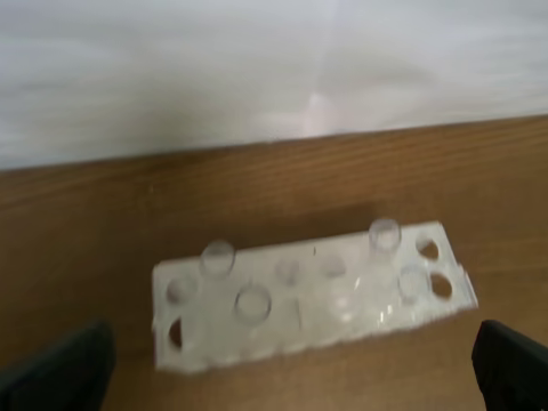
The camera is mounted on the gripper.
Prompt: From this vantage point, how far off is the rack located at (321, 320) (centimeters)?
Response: 20.7 centimetres

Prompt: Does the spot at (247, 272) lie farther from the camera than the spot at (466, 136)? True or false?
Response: false

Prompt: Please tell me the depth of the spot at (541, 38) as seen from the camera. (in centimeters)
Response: 30.2 centimetres

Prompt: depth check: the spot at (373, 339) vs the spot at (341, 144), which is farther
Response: the spot at (341, 144)

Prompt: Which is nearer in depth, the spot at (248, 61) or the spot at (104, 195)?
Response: the spot at (248, 61)

